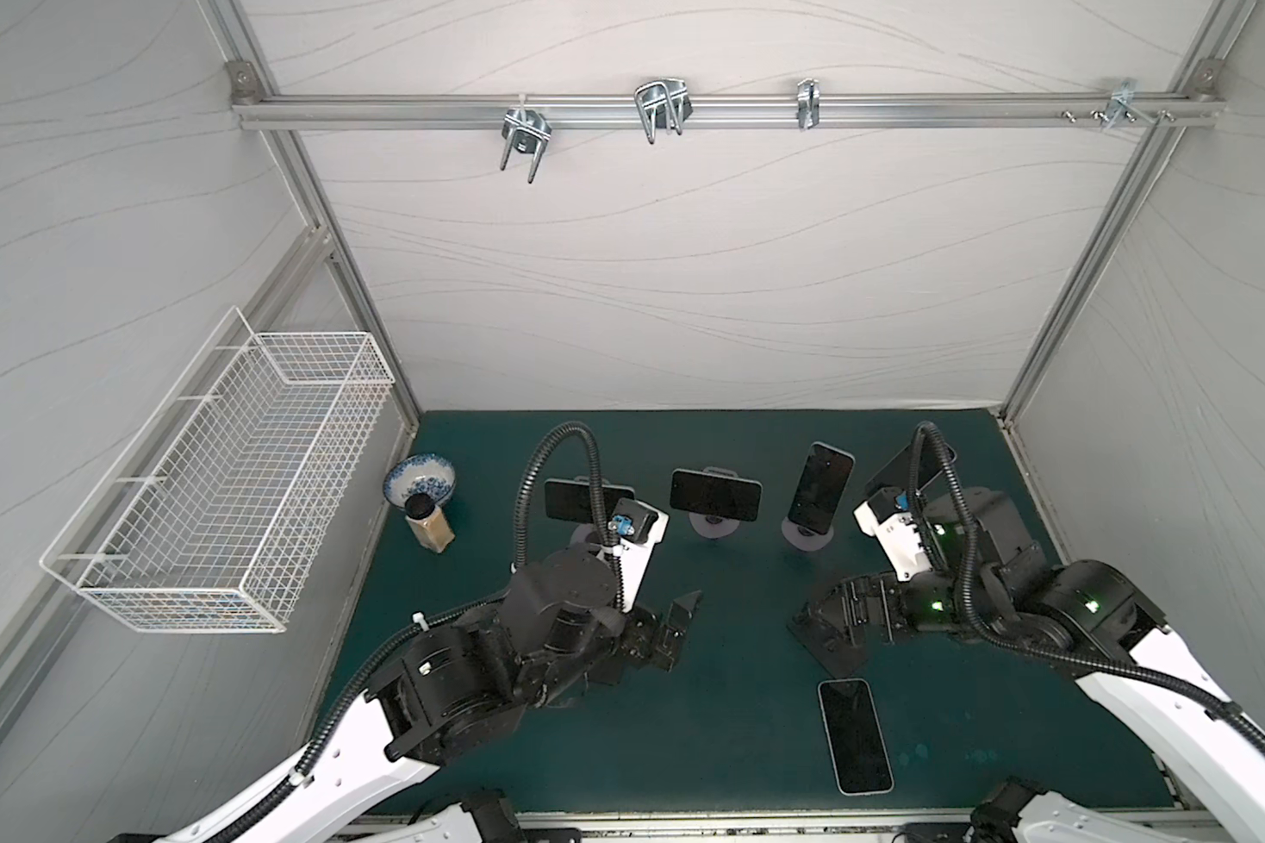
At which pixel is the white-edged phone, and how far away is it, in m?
(862, 761), 0.824 m
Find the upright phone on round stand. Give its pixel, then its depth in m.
(825, 477), 0.961 m
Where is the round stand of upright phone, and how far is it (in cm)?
(797, 535), 106.2 cm
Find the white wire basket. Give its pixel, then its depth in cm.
(214, 508), 69.9 cm
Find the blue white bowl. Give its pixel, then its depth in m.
(418, 471), 1.103 m
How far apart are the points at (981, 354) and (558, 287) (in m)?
0.779
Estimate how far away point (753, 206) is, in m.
0.952
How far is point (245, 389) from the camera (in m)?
0.756
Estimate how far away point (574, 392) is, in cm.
125.0
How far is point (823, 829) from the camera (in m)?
0.790
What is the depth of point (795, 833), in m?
0.784
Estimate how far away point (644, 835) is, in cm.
78.3
